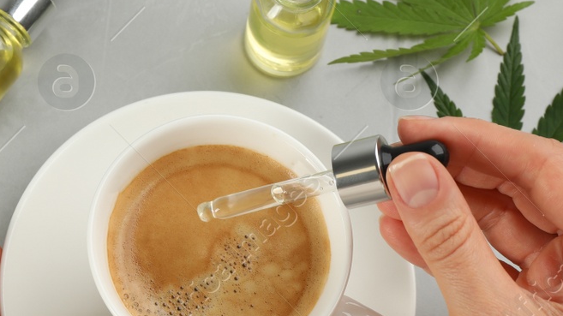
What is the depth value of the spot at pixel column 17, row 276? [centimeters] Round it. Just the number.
37
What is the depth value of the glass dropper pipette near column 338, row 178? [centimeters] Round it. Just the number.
33
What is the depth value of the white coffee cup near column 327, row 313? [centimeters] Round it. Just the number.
34
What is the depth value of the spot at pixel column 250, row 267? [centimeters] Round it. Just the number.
37
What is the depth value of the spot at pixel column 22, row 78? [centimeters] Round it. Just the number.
42
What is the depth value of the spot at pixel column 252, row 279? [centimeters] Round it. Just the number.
37
